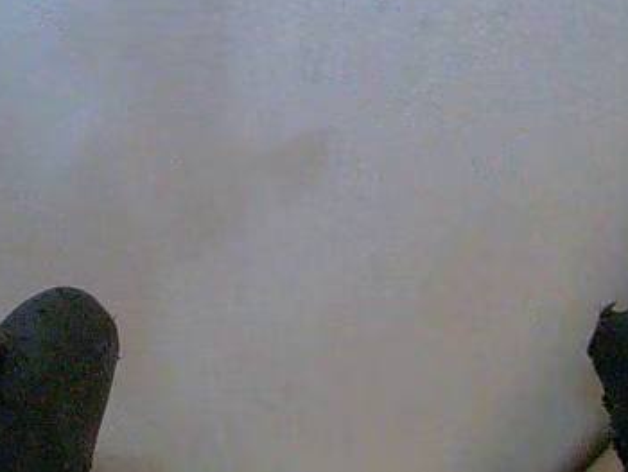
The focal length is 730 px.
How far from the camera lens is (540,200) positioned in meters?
0.393

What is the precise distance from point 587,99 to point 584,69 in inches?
0.76

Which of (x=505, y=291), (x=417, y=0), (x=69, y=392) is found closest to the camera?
(x=69, y=392)

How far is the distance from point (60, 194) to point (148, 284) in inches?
3.37

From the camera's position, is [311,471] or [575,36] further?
[311,471]

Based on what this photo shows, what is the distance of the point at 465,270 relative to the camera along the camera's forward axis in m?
0.440

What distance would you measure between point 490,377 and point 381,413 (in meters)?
0.100

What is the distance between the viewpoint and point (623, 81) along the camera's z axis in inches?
13.03

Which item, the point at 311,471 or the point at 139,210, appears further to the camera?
the point at 311,471

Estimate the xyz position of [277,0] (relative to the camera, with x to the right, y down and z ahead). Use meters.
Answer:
(-0.015, -0.090, 0.284)

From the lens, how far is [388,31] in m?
0.300

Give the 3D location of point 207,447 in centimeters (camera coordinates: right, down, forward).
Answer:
(-9.5, 18.8, 63.6)

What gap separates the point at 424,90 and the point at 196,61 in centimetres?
10.0

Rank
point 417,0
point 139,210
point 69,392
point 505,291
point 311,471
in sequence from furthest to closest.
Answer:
1. point 311,471
2. point 505,291
3. point 139,210
4. point 417,0
5. point 69,392

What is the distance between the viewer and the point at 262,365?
516 mm

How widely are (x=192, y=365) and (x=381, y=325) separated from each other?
135 mm

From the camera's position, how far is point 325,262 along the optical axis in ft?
1.391

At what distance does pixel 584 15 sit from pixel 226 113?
0.509ft

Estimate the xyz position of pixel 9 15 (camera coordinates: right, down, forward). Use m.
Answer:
(-0.117, -0.084, 0.279)

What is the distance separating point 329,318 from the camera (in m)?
0.474

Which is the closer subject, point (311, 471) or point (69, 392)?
point (69, 392)

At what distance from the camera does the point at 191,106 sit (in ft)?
1.058

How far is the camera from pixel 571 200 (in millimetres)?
395
